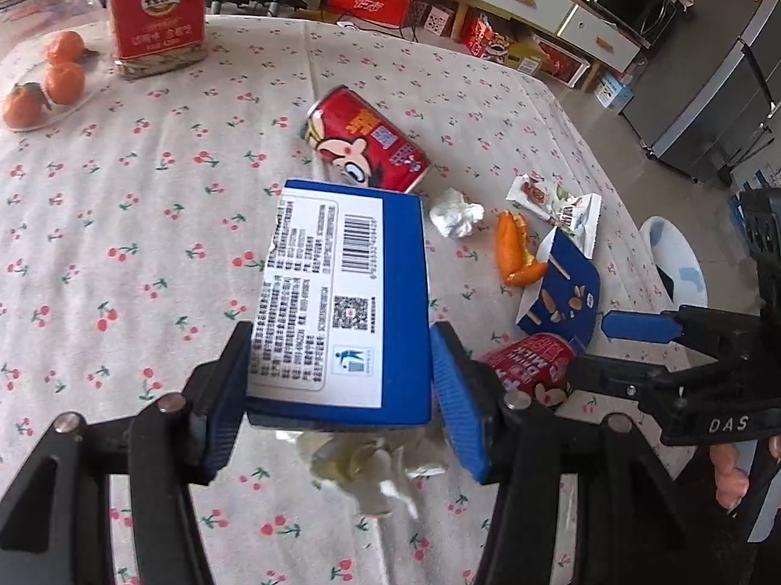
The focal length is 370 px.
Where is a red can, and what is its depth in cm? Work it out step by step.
Position in the image: (352, 137)
Opposite edges: (315, 103), (412, 188)
Span in pixels = √((412 - 315)² + (188 - 103)²) = 129 px
Actual span ≈ 8.4 cm
Distance from the camera = focal length · actual span / span in pixels = 370 · 8.4 / 129 = 24.1 cm
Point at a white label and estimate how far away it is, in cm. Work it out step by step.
Position in the image: (315, 343)
Opposite edges: (261, 293), (383, 301)
Span in pixels = √((383 - 261)² + (301 - 293)²) = 122 px
Actual span ≈ 3.9 cm
Distance from the camera = focal length · actual span / span in pixels = 370 · 3.9 / 122 = 11.8 cm
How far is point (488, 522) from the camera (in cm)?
15.9
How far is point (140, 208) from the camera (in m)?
0.21
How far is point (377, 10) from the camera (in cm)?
107.4
